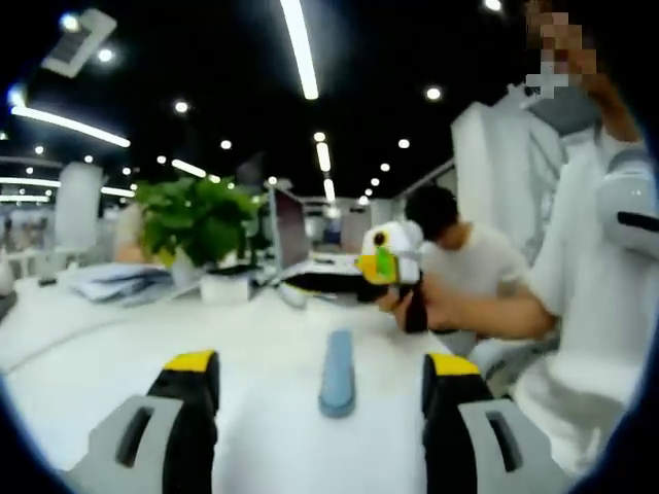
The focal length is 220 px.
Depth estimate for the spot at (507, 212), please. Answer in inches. Looks like 71.3 inches.
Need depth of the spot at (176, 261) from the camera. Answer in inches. About 17.2 inches.
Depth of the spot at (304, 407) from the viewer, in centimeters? Depth: 14.5 centimeters.
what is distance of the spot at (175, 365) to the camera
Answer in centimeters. 7.7 centimeters from the camera.
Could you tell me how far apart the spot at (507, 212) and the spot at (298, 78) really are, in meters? About 2.841 meters apart.
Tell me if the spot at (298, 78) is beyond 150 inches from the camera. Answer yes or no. No
